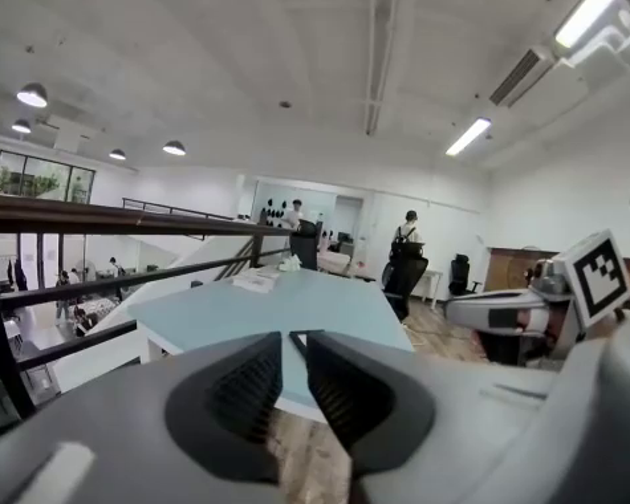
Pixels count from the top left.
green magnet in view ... No.
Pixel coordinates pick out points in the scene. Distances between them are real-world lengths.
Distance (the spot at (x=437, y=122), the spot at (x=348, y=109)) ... 1.65 meters.
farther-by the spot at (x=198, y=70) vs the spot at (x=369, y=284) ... 0.91 meters.
